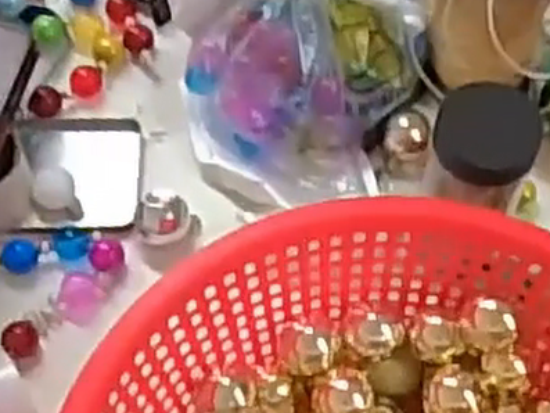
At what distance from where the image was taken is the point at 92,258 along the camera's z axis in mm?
730

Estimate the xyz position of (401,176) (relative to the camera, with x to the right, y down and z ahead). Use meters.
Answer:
(0.093, -0.022, 0.764)

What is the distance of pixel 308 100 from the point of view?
0.74 metres

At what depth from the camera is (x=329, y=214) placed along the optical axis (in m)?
0.61

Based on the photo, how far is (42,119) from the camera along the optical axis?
2.634 feet

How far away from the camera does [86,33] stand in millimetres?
838

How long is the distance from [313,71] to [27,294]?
0.25 m

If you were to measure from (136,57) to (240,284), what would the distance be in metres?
0.29

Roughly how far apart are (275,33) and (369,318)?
0.23m

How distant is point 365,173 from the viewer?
0.77 meters

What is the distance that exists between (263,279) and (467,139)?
0.15 meters

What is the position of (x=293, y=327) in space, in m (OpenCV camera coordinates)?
(0.011, 0.074, 0.636)

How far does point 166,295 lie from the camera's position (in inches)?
22.75

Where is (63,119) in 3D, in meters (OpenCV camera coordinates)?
(-0.158, -0.065, 0.806)

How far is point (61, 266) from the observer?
2.422 ft

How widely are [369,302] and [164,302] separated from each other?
0.442 ft

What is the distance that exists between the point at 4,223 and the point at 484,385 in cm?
35.4

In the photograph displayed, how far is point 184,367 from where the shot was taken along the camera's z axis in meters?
0.60
